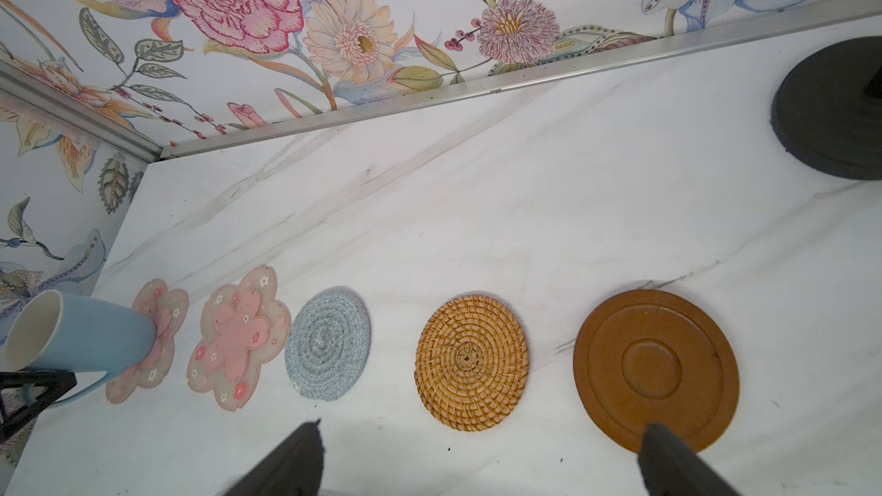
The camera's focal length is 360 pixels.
The forward distance from the fingertips along the gripper's pointing direction to the brown wooden coaster at (654, 354) is 6 in.
In this image, the brown wooden coaster at (654, 354) sits on the gripper's right.
Taken left-right from the claw, the translucent pink flower-shaped coaster at (246, 321) is located 11 in to the left.
The approach-axis offset between the TCP and the translucent pink flower-shaped coaster at (246, 321) is 11 in.
